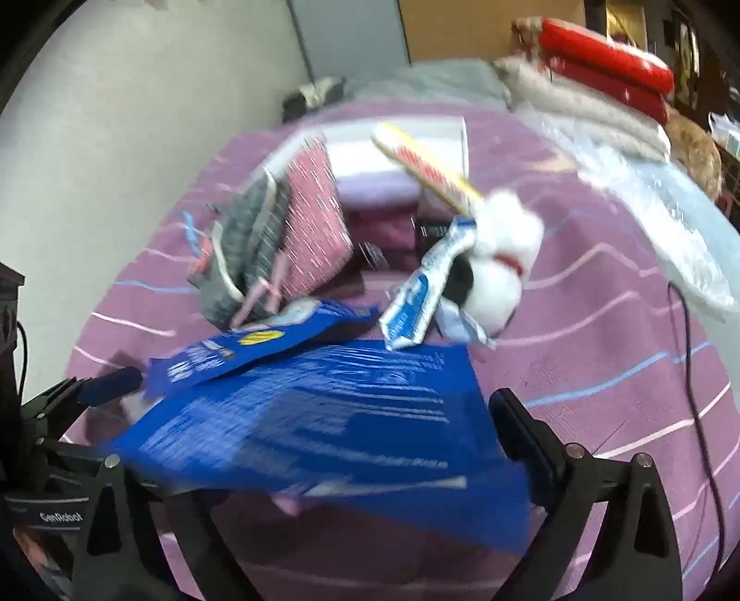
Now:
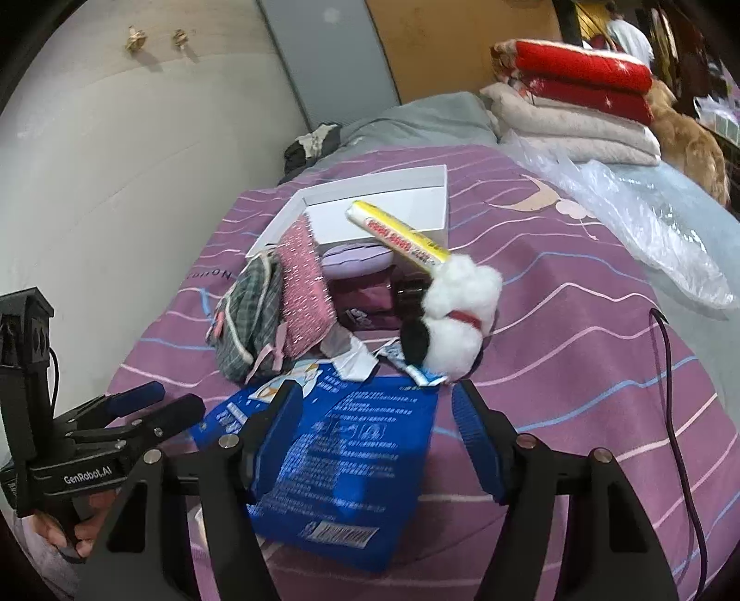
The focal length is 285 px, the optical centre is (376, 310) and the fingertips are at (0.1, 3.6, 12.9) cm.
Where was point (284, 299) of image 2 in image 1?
[288, 226]
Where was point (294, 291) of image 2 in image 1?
[301, 218]
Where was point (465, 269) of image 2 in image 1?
[512, 209]
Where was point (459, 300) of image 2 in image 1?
[506, 242]
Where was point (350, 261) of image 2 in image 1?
[372, 190]
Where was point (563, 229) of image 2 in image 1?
[588, 194]
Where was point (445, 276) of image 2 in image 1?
[491, 213]
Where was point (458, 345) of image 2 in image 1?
[501, 293]
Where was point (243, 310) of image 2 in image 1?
[237, 235]
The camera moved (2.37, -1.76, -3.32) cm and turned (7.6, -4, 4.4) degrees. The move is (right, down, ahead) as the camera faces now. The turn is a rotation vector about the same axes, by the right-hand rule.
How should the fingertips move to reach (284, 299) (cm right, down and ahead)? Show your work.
Match in image 1: (288, 226)
Lens distortion: too large to triangulate
Estimated depth ≈ 20.7 cm
Right of the camera ≈ -6.9 cm
Down from the camera ≈ -0.8 cm
Offset = (right, down, depth) - fingertips = (-6.9, -0.8, 20.7) - (0.1, 3.6, 12.9) = (-7.0, -4.4, 7.8) cm
Is that point where the fingertips would close? no
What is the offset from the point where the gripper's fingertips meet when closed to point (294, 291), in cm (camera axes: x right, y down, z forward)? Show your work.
Match in image 1: (301, 218)
Lens distortion: too large to triangulate
Estimated depth ≈ 20.3 cm
Right of the camera ≈ -6.0 cm
Down from the camera ≈ -1.4 cm
Offset = (right, down, depth) - fingertips = (-6.0, -1.4, 20.3) - (0.1, 3.6, 12.9) = (-6.1, -5.0, 7.4) cm
Is that point where the fingertips would close? no
